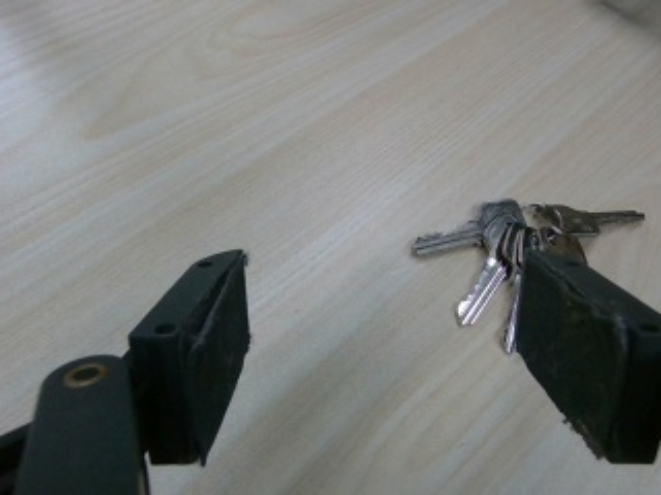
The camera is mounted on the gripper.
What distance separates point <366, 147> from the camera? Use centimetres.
19.5 centimetres
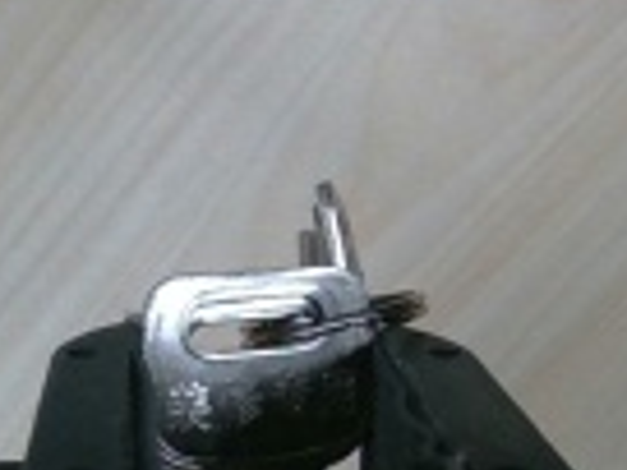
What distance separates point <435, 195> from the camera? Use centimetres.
24.9 centimetres
